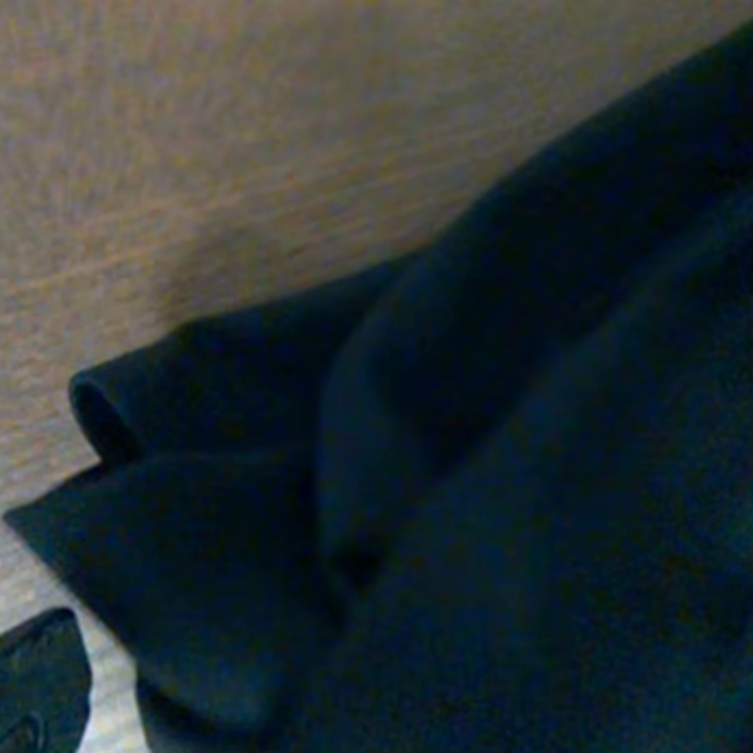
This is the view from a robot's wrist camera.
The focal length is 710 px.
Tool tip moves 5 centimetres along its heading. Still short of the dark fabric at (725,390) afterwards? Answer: Yes
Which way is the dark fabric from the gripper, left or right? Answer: right
